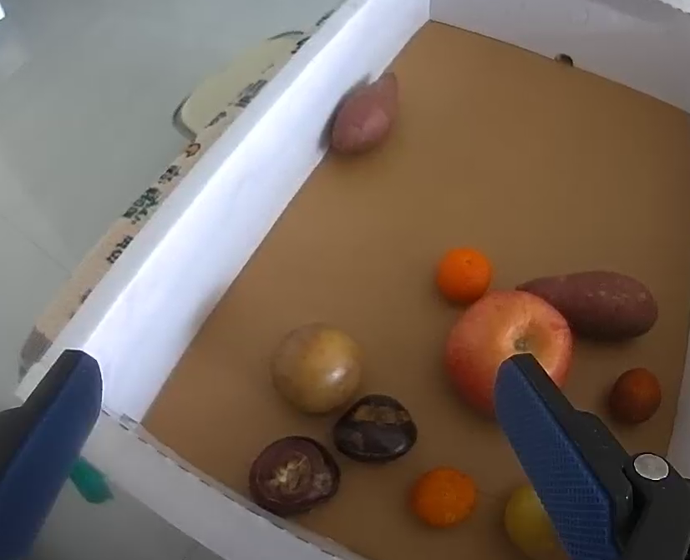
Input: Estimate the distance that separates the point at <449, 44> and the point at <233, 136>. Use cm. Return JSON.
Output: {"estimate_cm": 28.2}
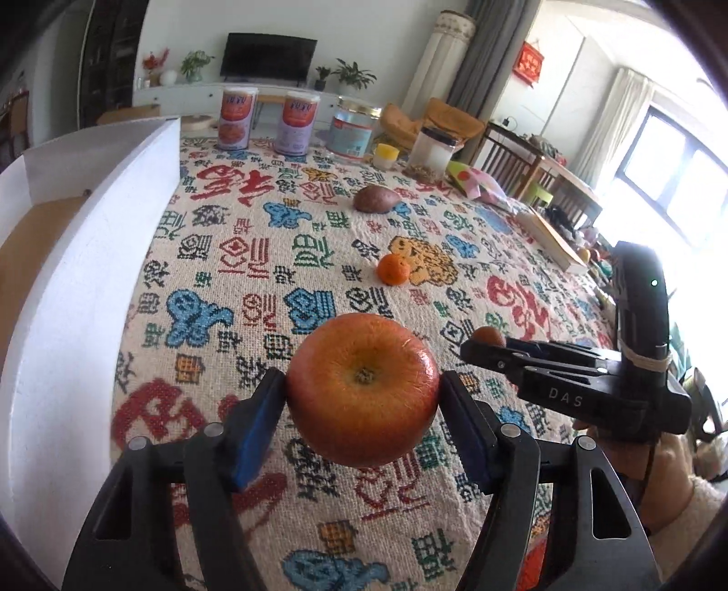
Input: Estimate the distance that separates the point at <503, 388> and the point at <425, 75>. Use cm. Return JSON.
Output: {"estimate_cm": 293.5}
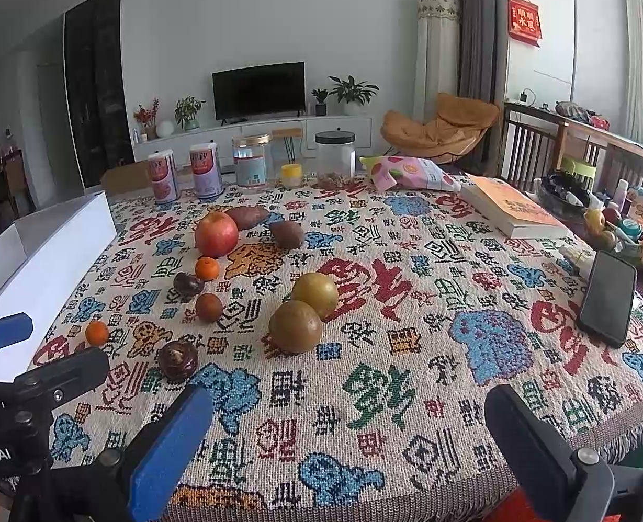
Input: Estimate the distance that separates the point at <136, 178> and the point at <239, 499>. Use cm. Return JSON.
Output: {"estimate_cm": 310.6}
